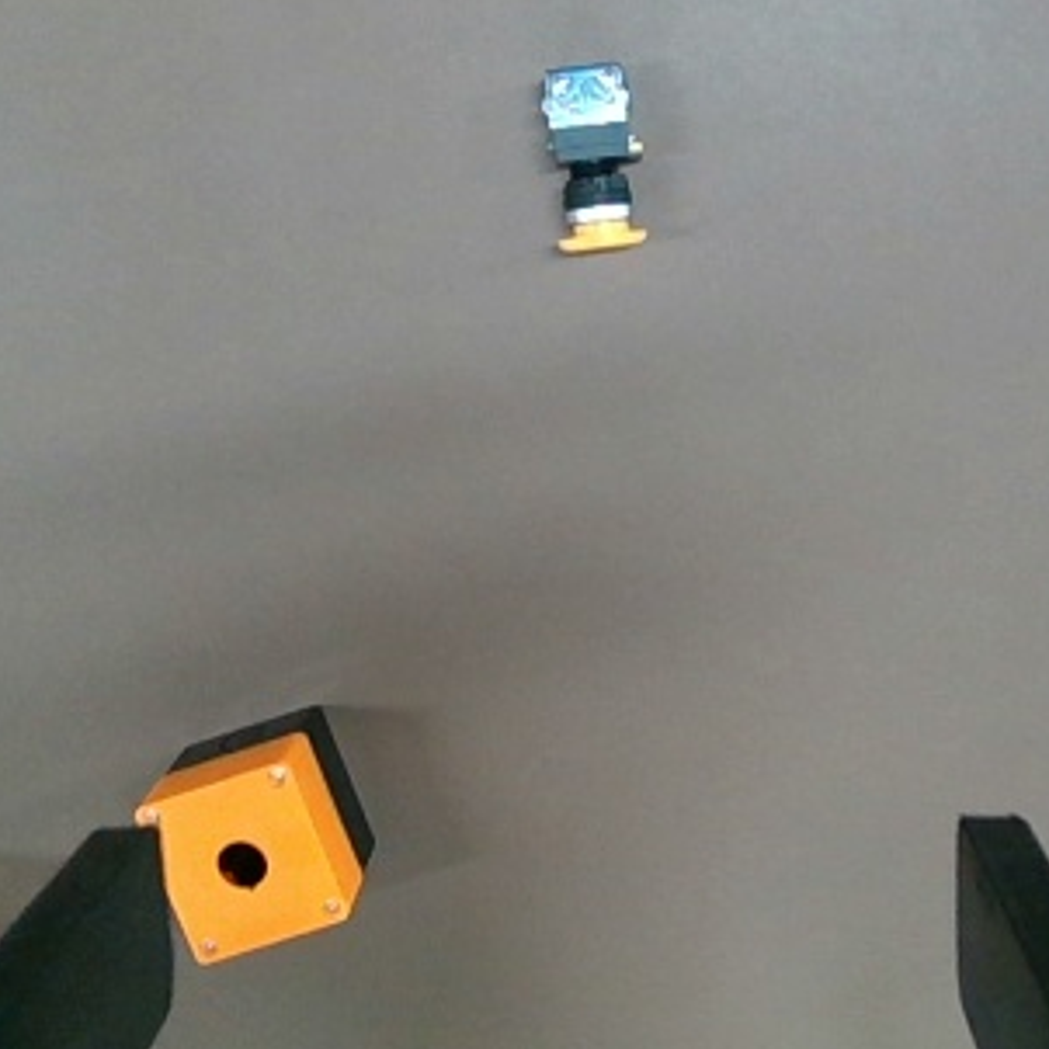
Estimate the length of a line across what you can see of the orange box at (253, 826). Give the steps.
True size: about 9.4 cm
Endpoints: (220, 738), (296, 936)
Apparent size = sqrt((296 - 220)^2 + (936 - 738)^2) = 212 px
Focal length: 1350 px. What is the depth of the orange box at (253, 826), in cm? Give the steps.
Depth = focal length * true size / apparent size = 1350 * 9.4 / 212 = 59.9 cm
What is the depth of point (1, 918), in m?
0.645
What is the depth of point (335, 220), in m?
0.597
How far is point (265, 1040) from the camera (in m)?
0.656
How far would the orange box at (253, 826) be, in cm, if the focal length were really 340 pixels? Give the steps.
Depth = focal length * true size / apparent size = 340 * 9.4 / 212 = 15.1 cm
